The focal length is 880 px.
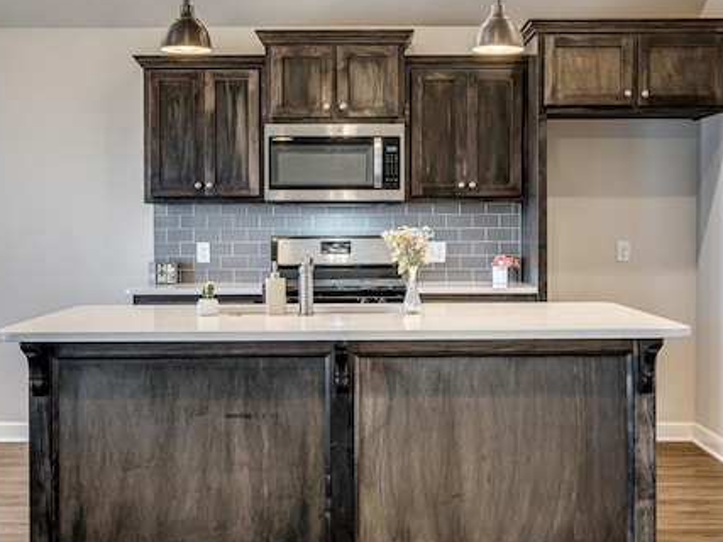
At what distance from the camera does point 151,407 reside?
3177 millimetres

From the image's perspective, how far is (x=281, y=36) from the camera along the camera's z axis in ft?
16.0

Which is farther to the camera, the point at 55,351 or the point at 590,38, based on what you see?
the point at 590,38

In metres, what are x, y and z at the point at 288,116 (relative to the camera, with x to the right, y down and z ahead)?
(-0.41, -0.87, 4.97)

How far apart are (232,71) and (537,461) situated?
2.99m

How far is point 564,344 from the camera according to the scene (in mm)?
3058

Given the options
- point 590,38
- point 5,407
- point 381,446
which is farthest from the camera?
point 5,407

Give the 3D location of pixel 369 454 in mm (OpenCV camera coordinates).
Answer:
(32, 645, 3132)

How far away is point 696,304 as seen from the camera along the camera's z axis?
5211 mm

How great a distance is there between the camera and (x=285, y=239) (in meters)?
5.36

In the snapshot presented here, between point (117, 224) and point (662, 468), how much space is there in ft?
11.4

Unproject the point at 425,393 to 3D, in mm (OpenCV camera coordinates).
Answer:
(228, 431, 3112)

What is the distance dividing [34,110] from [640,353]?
4027 mm

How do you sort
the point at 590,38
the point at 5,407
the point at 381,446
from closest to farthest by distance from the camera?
1. the point at 381,446
2. the point at 590,38
3. the point at 5,407

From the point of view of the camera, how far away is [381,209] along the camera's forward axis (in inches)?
212

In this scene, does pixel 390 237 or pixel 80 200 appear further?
pixel 80 200

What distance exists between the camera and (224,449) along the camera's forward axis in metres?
3.17

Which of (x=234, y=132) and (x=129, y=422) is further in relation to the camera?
(x=234, y=132)

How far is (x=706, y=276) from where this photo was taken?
5036 mm

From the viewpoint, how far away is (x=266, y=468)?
3.17m

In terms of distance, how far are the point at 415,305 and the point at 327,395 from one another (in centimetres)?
57

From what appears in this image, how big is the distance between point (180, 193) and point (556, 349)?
2.78 m

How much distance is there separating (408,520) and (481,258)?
2512 mm
